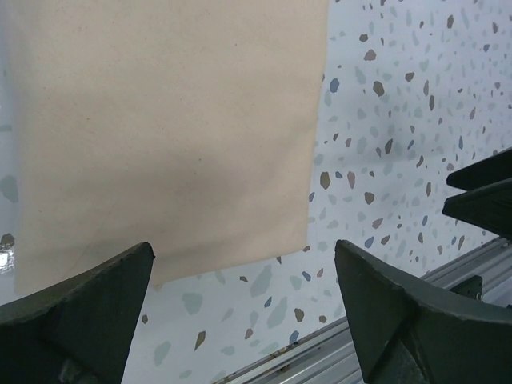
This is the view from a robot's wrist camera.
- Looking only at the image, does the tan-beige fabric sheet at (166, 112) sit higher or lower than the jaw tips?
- higher
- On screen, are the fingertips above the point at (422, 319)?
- yes
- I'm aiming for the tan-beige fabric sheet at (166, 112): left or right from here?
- left
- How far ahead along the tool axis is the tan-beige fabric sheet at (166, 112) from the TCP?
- approx. 12.2 cm
